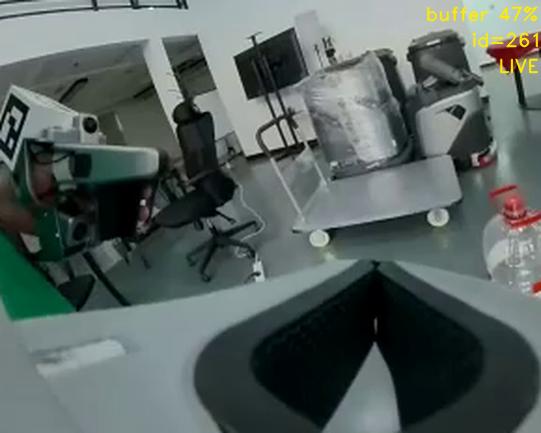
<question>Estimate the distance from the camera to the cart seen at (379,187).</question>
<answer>1.85 meters.</answer>
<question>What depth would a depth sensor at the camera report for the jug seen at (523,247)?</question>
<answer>0.65 meters.</answer>
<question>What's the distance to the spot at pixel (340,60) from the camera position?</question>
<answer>2.06 meters.</answer>
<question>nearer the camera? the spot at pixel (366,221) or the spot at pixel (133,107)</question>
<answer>The spot at pixel (366,221).</answer>
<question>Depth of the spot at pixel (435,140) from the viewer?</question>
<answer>1.75 meters.</answer>
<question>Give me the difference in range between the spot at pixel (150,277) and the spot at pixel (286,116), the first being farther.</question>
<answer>0.71 meters.</answer>
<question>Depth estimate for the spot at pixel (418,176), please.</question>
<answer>1.70 meters.</answer>
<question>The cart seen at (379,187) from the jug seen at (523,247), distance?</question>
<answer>1.25 meters.</answer>
